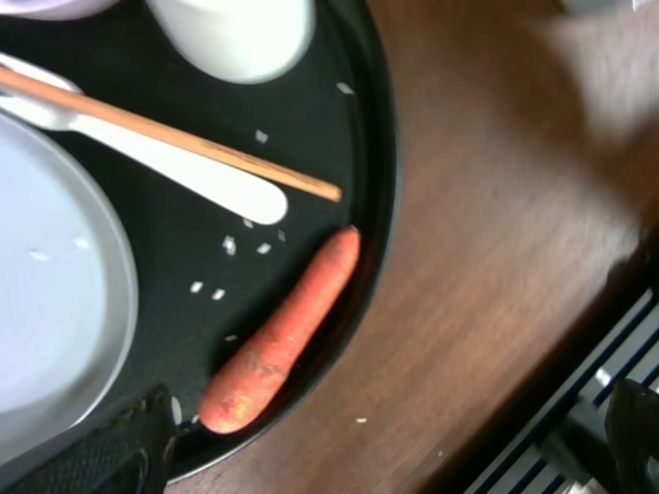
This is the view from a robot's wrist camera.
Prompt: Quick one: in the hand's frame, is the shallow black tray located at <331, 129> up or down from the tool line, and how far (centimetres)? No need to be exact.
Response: Go 2 cm up.

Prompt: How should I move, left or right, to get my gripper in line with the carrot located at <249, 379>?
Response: That's left.

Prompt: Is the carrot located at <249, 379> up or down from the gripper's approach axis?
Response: Move the gripper down.

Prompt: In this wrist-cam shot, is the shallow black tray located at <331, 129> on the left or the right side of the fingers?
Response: Pretty sure it's left.

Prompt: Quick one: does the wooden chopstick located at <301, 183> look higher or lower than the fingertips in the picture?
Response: The wooden chopstick located at <301, 183> is higher in the picture.

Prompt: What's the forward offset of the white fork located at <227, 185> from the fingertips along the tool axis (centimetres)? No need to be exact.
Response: 15 cm ahead.

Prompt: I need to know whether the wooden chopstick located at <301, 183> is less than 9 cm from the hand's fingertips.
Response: no

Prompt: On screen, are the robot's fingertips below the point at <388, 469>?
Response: No.

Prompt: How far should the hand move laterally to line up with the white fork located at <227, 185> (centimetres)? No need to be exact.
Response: Just about 9 cm to the left.

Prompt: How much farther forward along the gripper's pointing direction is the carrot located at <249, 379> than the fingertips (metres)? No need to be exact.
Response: About 0.10 m, forward only.

